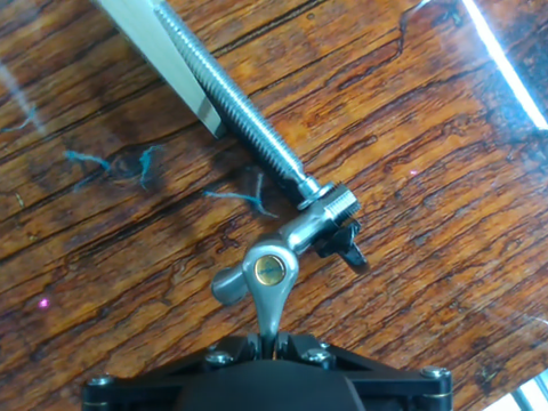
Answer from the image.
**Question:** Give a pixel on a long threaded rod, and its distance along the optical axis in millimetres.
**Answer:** (235, 109), 288 mm

